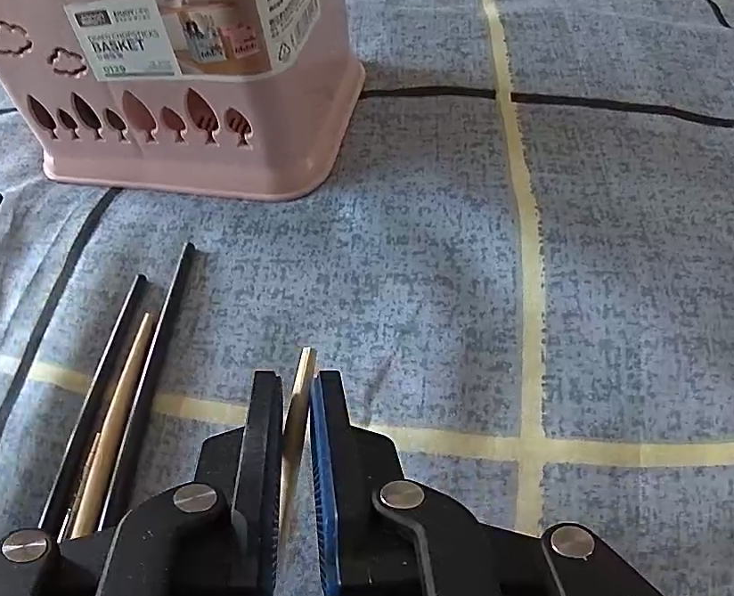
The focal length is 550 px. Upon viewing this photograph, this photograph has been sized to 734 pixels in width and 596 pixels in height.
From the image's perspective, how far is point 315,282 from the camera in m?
0.181

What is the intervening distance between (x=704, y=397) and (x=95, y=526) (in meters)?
0.185

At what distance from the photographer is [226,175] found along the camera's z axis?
0.207m

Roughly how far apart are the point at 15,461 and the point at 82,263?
83 mm

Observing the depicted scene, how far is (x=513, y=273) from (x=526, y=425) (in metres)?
0.052

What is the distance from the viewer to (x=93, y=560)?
67mm

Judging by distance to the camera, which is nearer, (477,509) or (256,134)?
(477,509)

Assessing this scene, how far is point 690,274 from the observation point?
0.167 m

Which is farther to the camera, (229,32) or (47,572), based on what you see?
(229,32)

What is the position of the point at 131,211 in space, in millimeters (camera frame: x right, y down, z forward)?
(-96, -35, 208)

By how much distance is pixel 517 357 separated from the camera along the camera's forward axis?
6.28 inches

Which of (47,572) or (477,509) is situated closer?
(47,572)

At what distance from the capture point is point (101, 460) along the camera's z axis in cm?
14.8

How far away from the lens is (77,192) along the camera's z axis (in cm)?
22.1

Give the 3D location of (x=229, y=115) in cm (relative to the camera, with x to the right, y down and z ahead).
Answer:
(-4.8, -6.5, 18.4)

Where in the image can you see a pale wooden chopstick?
[301, 377]

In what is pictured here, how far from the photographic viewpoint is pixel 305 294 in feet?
0.588

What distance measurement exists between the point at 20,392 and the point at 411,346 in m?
0.136
